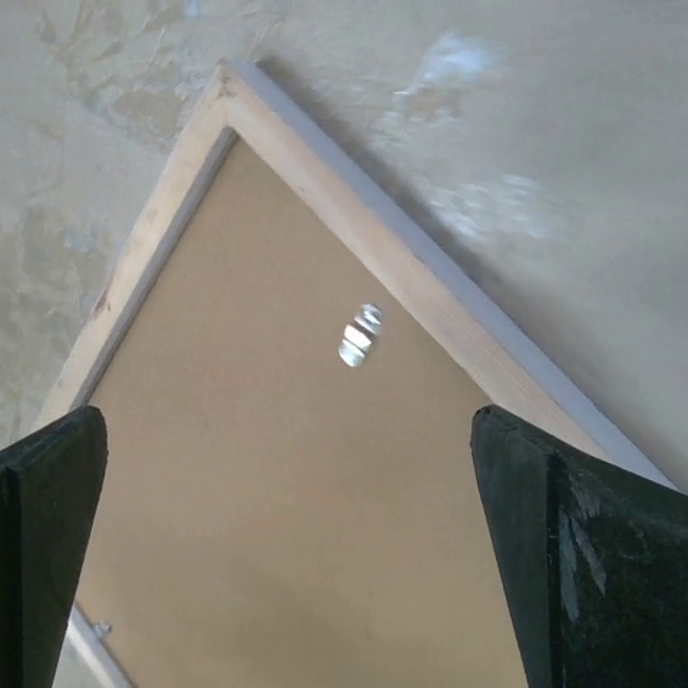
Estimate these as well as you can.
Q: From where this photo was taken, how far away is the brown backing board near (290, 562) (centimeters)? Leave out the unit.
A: 27.9
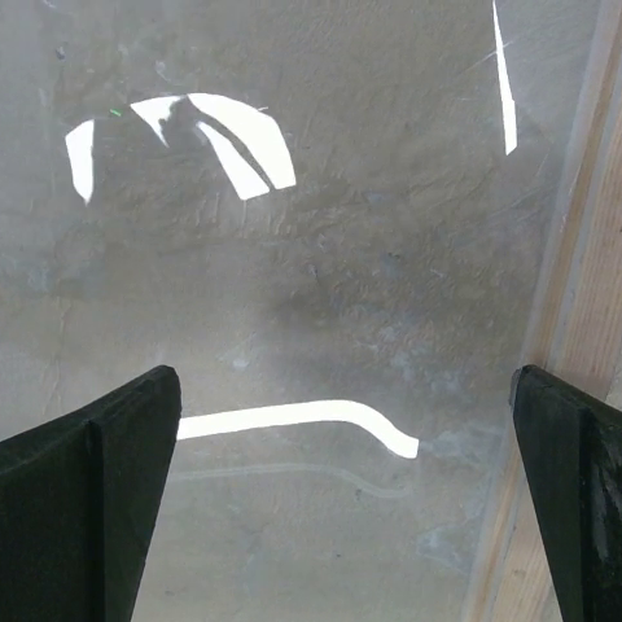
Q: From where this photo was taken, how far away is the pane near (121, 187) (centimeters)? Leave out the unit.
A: 17.1
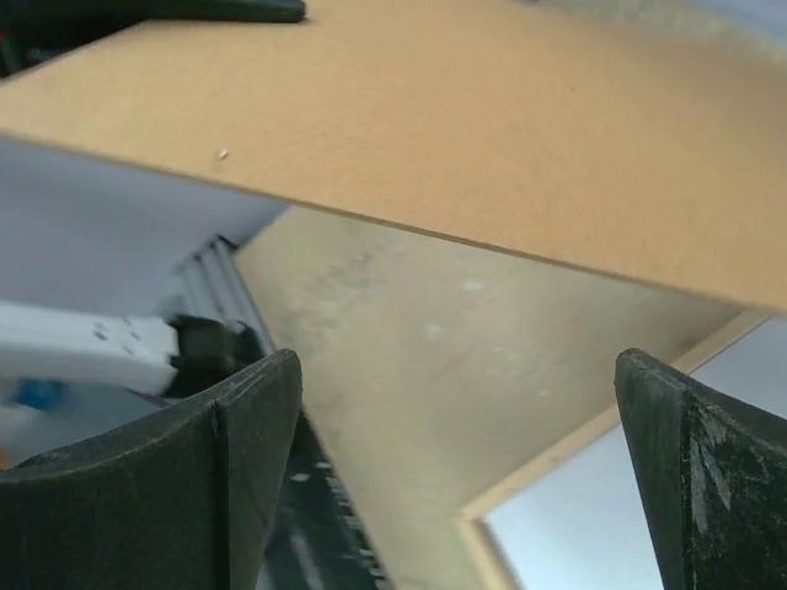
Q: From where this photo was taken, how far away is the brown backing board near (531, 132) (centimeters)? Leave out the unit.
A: 23.6
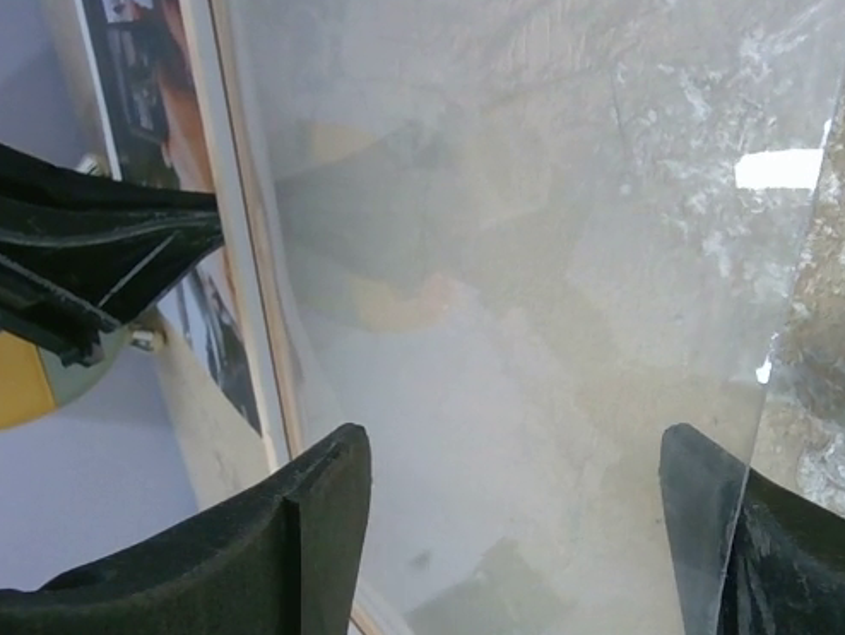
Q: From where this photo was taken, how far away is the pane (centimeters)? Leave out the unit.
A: 18.4
